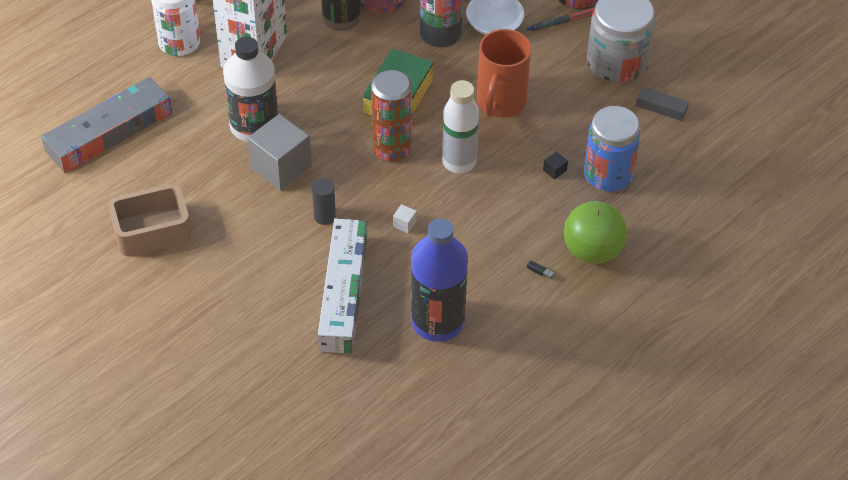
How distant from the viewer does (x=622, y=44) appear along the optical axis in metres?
2.403

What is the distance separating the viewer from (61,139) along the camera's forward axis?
2.352 meters

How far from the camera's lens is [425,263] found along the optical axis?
2.095 meters

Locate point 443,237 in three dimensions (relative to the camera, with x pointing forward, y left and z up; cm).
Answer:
(206.4, -2.3, 0.3)

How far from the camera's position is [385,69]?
243.0 cm

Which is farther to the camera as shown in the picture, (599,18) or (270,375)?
(599,18)

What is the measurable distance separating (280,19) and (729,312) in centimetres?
75.4

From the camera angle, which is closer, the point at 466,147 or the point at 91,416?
the point at 91,416

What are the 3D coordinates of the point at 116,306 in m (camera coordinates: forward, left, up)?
(2.229, 0.391, -0.085)

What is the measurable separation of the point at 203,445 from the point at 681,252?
670 millimetres

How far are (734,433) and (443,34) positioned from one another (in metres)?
0.728

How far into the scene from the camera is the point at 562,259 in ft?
7.487

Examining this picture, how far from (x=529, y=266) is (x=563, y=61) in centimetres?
37.4

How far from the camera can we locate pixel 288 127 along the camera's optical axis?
2.328 metres

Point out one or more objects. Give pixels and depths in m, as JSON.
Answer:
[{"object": "mug", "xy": [503, 73], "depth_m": 2.357}, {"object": "plug", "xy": [540, 269], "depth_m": 2.259}]

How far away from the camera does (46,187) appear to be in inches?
92.34

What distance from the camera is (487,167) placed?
2375 mm

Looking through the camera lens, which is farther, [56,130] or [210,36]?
[210,36]
